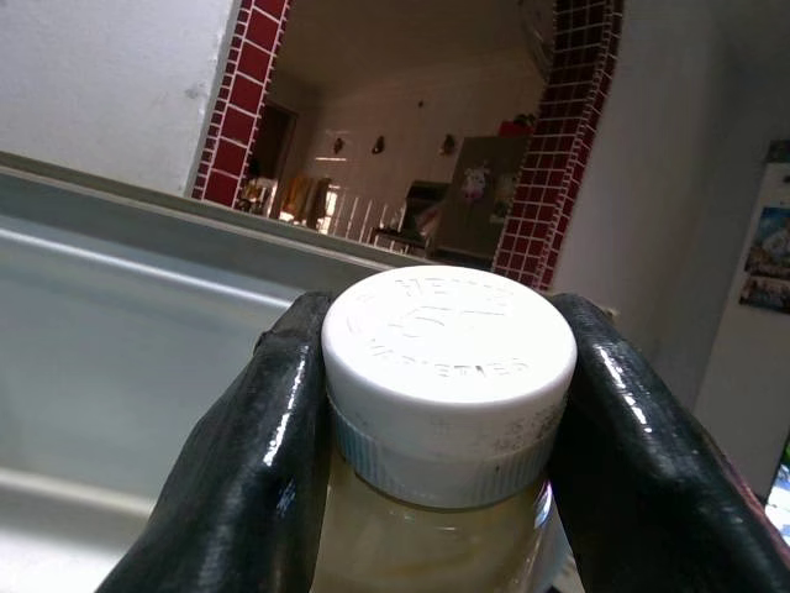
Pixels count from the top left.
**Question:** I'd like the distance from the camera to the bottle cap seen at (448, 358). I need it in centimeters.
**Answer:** 6.7 cm

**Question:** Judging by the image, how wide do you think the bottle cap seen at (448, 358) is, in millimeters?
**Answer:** 32 mm

